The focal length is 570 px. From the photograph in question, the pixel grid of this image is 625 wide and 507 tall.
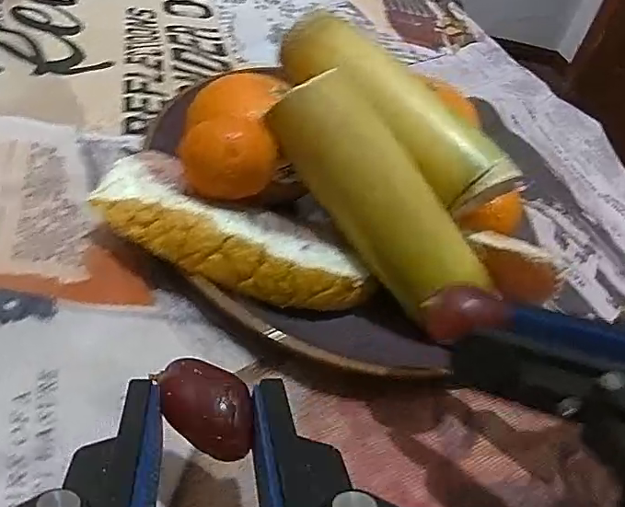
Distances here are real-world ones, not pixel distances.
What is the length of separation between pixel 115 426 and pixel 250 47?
29.7cm

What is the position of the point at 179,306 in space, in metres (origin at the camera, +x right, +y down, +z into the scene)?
(-0.047, 0.019, 0.196)

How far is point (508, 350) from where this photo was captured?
0.144 metres

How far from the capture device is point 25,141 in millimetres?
216

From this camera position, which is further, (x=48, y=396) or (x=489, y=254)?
(x=489, y=254)

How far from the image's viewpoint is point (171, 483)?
147 millimetres

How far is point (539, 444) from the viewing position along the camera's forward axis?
201 mm

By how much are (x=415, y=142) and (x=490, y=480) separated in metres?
0.127

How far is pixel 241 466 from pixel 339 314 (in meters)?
0.077

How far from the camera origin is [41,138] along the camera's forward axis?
22.1cm

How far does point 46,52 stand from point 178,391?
275 mm

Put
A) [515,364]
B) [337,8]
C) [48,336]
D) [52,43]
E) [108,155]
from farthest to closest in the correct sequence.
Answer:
[337,8] > [52,43] > [108,155] > [48,336] > [515,364]

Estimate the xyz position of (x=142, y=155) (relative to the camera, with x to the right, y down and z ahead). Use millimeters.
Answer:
(-67, -40, 215)

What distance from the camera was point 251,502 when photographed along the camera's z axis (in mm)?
153

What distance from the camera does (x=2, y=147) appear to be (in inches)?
8.20

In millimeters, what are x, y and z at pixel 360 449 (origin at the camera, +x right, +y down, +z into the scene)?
(17, 64, 180)

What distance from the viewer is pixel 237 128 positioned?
186 mm

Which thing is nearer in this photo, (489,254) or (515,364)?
(515,364)

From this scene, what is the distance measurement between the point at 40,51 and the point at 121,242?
17.8 centimetres

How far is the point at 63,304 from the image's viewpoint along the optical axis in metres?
0.175

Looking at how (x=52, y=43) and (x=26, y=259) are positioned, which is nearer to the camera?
(x=26, y=259)

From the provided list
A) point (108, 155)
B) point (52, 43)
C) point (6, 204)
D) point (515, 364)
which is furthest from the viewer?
point (52, 43)

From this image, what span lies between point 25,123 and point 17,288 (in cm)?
9.1
